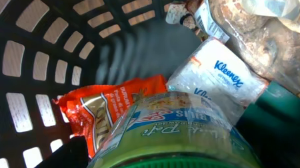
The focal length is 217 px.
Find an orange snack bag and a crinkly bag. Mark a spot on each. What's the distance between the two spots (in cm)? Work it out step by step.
Orange snack bag: at (90, 113), depth ≈ 15.4 cm
Crinkly bag: at (266, 24), depth ≈ 14.1 cm
Gap across the image ≈ 13.5 cm
Depth gap = 15.4 - 14.1 = 1.3 cm
Distance = sqrt(gap across the image^2 + depth gap^2) = sqrt(13.5^2 + 1.3^2) = 13.6 cm
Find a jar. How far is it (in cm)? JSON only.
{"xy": [167, 126], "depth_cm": 7.6}
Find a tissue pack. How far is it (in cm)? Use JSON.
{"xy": [219, 82], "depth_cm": 14.2}
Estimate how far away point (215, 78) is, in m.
0.14
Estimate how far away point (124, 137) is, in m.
0.07
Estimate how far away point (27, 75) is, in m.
0.13
